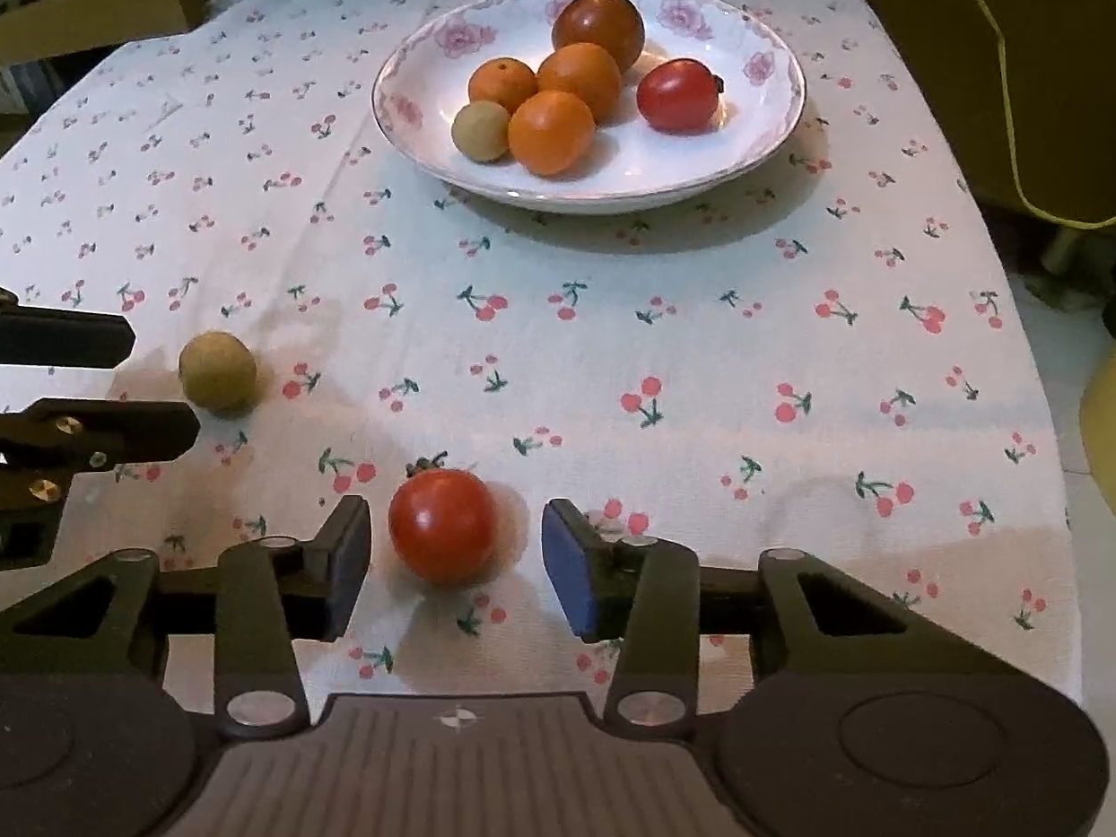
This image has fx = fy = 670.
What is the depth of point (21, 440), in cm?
12.6
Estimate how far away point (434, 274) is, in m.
0.240
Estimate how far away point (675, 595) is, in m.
0.080
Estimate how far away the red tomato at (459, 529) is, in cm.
14.7
